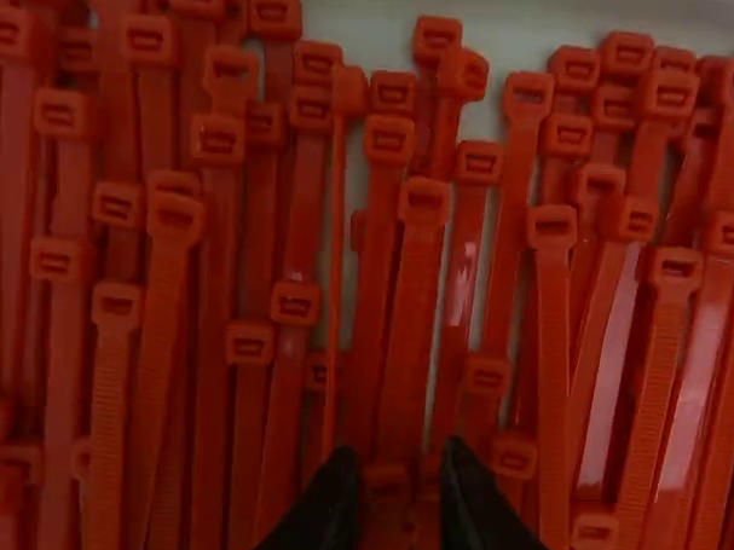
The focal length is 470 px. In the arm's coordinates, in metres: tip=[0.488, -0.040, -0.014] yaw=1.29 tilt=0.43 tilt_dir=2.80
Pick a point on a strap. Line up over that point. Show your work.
Strap: pixel (388, 142)
Spot straight below the gripper: (399, 464)
Gap right in the image ≈ -0.002 m
Gap up in the image ≈ 0.064 m
Image right, in the arm's axes = (cos(yaw), sin(yaw)) = (cos(1.29), sin(1.29)) = (0.277, 0.961)
Image up, in the arm's axes = (-sin(yaw), cos(yaw)) = (-0.961, 0.277)
Move = gap right * image right + gap up * image up = -0.002 * (0.277, 0.961) + 0.064 * (-0.961, 0.277) = (-0.062, 0.016) m
Goal = tip + move = (0.488, -0.040) + (-0.062, 0.016) = (0.426, -0.024) m
Distance to move = sqrt((-0.062)^2 + 0.016^2) = 0.064 m
Lined up to begin with (within 0.02 m)? 0.064 >= 0.02, so no
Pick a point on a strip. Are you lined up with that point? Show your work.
Strip: pixel (65, 117)
Spot straight below the gripper: (399, 464)
Gap right in the image ≈ -0.060 m
Gap up in the image ≈ 0.067 m
Image right, in the arm's axes = (cos(yaw), sin(yaw)) = (cos(1.29), sin(1.29)) = (0.277, 0.961)
Image up, in the arm's axes = (-sin(yaw), cos(yaw)) = (-0.961, 0.277)
Move = gap right * image right + gap up * image up = -0.060 * (0.277, 0.961) + 0.067 * (-0.961, 0.277) = (-0.081, -0.039) m
Goal = tip + move = (0.488, -0.040) + (-0.081, -0.039) = (0.407, -0.079) m
Distance to move = sqrt((-0.081)^2 + (-0.039)^2) = 0.090 m
Lined up (within 0.02 m)? 0.090 >= 0.02, so no
